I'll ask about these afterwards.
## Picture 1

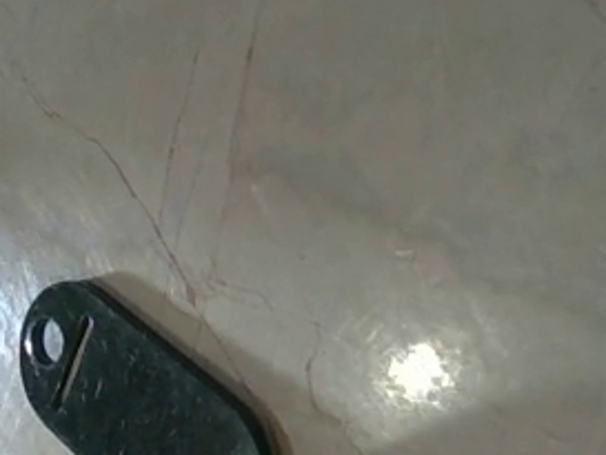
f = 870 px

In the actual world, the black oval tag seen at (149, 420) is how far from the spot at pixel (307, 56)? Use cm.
4.9 cm
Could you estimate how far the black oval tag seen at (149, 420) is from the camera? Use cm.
10.9 cm
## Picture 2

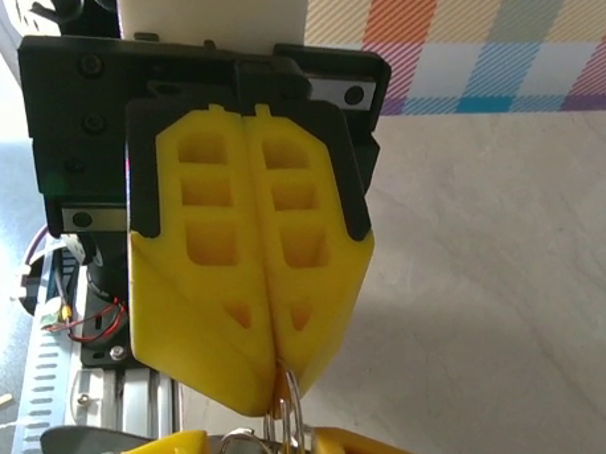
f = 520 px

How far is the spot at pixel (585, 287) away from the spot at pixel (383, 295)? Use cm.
22.4 cm
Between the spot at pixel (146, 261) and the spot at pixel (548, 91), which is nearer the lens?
the spot at pixel (146, 261)
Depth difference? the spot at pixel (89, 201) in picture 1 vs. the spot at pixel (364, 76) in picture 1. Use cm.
2.7 cm
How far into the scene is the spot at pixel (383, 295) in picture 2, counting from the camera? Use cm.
54.1 cm
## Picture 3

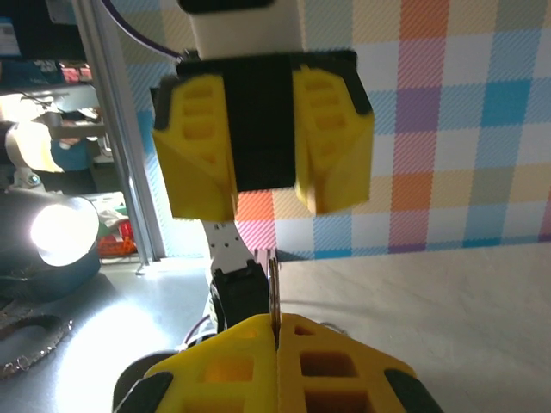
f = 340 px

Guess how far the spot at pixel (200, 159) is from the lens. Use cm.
10.3 cm
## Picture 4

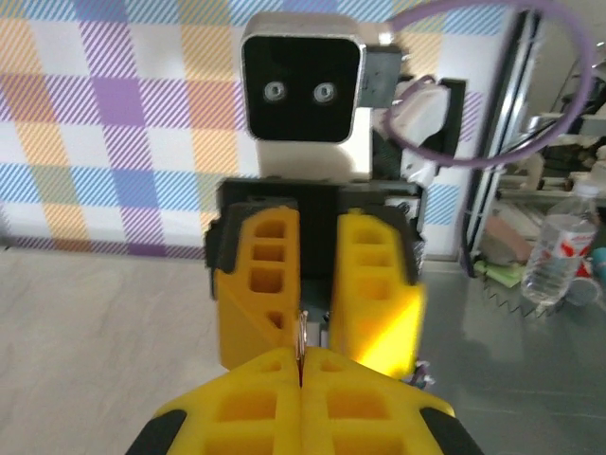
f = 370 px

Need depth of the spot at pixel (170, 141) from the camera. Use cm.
72.7 cm
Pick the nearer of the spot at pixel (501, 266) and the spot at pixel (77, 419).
the spot at pixel (77, 419)
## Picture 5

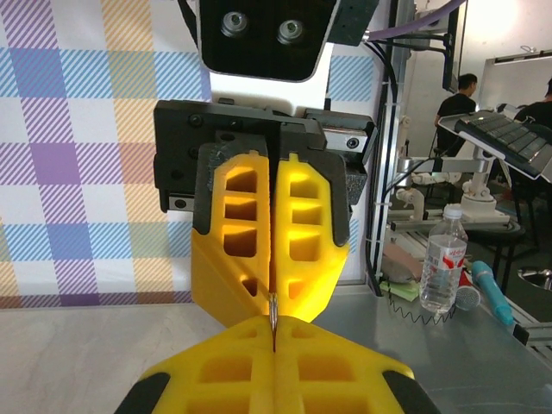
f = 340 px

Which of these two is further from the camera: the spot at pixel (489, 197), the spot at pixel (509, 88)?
the spot at pixel (509, 88)
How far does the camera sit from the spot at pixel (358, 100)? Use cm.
70.7 cm
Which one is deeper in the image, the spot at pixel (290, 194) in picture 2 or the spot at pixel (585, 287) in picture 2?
the spot at pixel (585, 287) in picture 2
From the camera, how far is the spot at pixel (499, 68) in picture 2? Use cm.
80.0 cm
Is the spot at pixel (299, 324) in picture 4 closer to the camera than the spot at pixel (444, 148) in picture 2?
yes
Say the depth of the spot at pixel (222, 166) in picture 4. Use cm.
74.4 cm
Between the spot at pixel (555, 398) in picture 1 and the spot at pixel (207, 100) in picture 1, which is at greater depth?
the spot at pixel (207, 100) in picture 1
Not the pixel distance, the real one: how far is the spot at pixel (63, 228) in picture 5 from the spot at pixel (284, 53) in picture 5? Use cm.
78.5 cm
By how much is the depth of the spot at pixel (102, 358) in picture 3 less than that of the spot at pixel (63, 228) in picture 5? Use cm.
22.4 cm
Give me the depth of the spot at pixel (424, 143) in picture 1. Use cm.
8.7 cm
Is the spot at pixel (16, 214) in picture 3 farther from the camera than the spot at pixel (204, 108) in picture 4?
no
